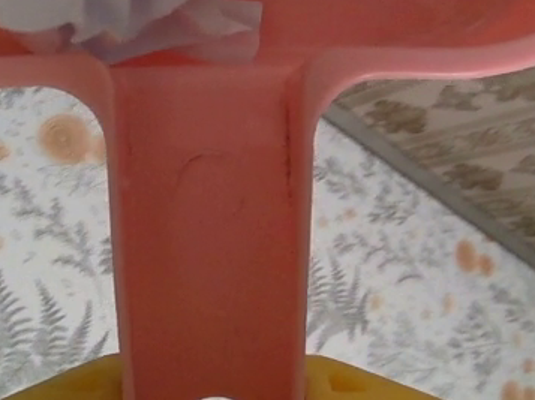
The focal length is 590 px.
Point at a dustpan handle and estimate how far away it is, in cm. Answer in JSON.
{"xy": [210, 153], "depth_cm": 7.4}
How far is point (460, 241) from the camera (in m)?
0.694
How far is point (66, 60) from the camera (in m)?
0.070
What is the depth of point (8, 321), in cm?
41.2
